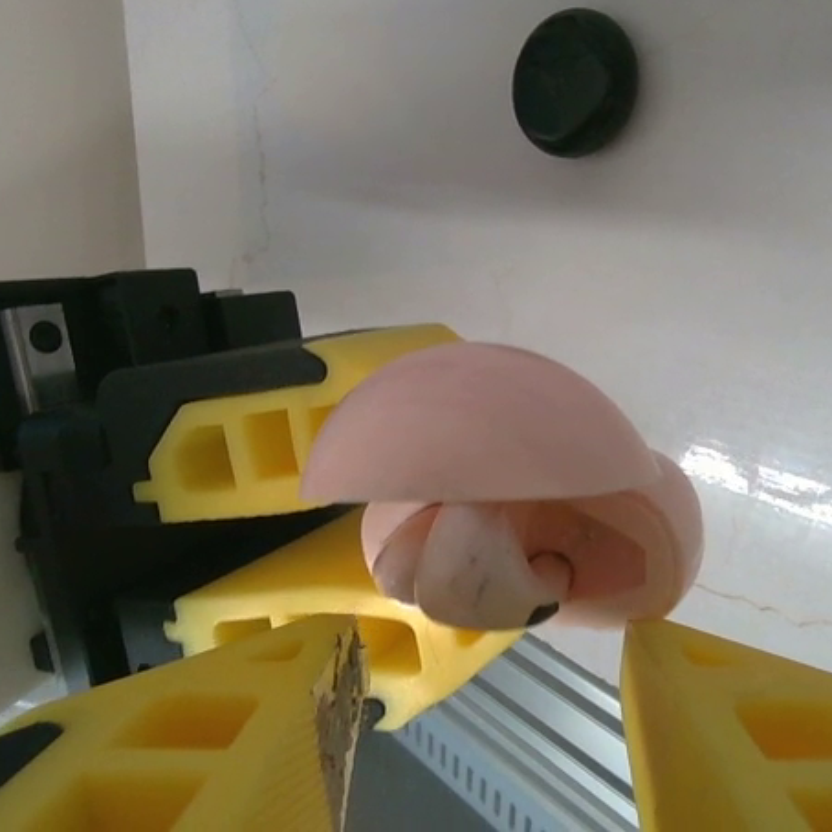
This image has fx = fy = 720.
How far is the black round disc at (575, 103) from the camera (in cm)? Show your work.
Actual size ≈ 4.8 cm
Edges: (575, 8), (575, 156)
Size in the image = 156 − 8 = 148 px
Depth = focal length × actual size / size in the image = 720 × 4.8 / 148 = 23.4 cm
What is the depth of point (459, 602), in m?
0.093
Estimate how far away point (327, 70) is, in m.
0.370
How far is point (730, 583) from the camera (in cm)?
26.0
